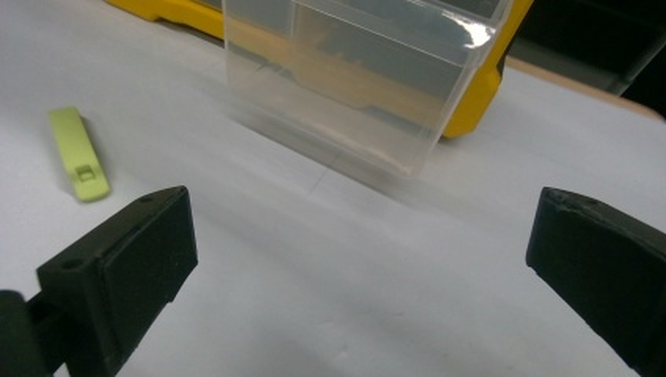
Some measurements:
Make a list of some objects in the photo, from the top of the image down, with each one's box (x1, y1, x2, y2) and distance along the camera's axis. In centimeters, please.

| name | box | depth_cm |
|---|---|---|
| clear plastic container | [225, 0, 510, 176] | 13.9 |
| yellow plastic case | [107, 0, 532, 138] | 25.6 |
| green plastic clip | [49, 107, 110, 201] | 15.6 |

